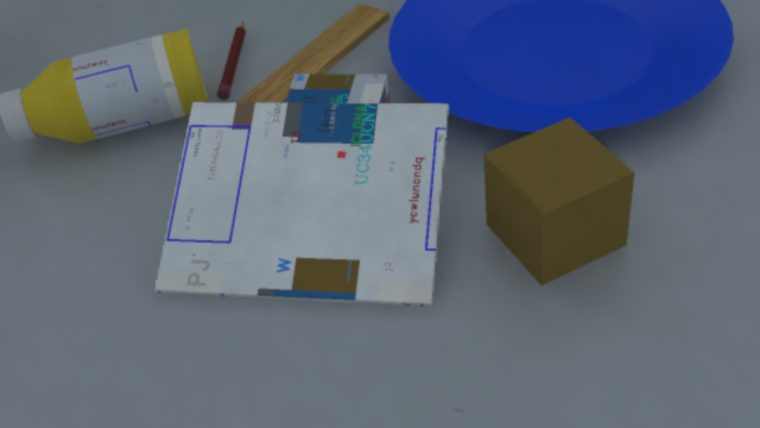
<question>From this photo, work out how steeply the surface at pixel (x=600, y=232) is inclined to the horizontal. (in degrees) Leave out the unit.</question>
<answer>90</answer>
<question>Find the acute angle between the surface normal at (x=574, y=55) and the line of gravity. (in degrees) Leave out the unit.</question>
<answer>0</answer>
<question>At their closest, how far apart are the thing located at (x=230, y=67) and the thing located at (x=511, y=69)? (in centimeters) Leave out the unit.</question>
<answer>10</answer>
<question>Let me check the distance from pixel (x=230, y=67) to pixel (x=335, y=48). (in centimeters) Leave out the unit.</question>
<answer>7</answer>
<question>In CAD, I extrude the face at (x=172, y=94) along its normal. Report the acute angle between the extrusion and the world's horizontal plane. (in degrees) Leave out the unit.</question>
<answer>7</answer>
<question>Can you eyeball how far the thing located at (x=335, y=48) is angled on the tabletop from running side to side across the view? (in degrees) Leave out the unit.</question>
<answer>54</answer>
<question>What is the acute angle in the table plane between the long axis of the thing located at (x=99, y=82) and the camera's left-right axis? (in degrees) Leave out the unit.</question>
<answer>16</answer>
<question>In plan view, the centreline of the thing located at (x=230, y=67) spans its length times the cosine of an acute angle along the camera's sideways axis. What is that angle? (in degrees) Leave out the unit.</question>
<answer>88</answer>
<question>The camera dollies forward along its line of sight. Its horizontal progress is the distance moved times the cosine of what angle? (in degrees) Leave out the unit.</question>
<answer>43</answer>
